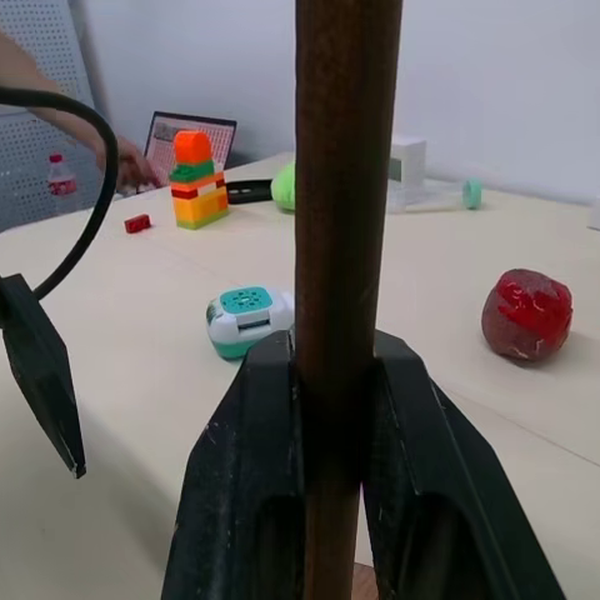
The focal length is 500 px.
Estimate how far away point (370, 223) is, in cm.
6.6
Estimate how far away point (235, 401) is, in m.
0.072
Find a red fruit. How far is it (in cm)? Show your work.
Location: (524, 314)
Opposite edges: (516, 360), (538, 273)
Apparent span = √((538 − 516)² + (360 − 273)²) = 90 px
Real span ≈ 5.7 cm
Distance from the camera = focal length × real span ÷ apparent span = 500 × 5.7 ÷ 90 = 31.7 cm
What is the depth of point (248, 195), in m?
0.684
